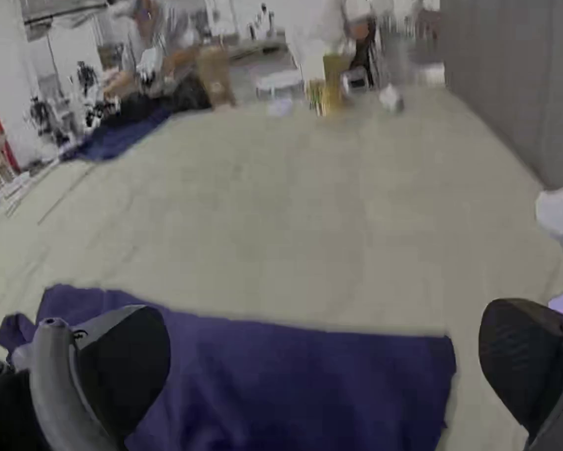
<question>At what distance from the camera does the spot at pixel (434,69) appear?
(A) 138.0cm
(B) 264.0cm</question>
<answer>(B)</answer>
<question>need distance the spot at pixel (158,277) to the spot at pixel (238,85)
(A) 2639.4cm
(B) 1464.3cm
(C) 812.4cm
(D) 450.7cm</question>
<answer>(D)</answer>
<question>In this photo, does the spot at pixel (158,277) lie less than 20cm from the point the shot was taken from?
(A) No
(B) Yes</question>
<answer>(A)</answer>
